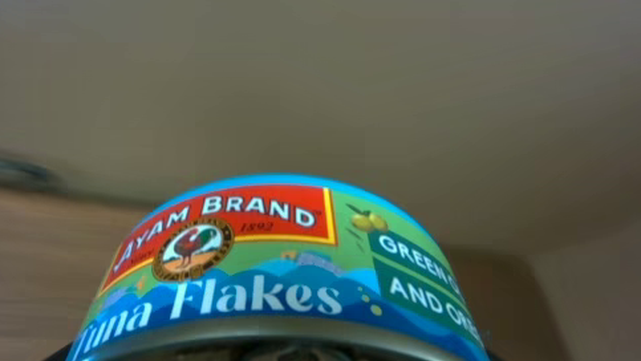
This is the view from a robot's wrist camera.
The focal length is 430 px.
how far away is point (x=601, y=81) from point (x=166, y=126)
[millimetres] 316
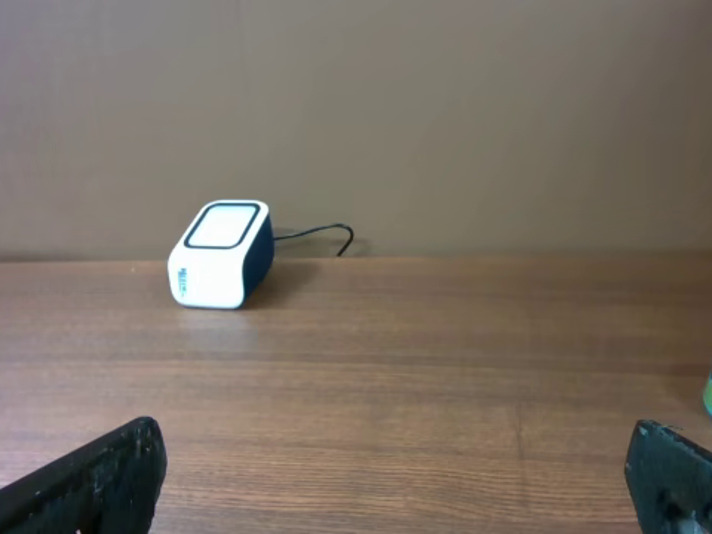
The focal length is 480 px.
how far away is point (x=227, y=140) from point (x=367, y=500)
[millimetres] 477
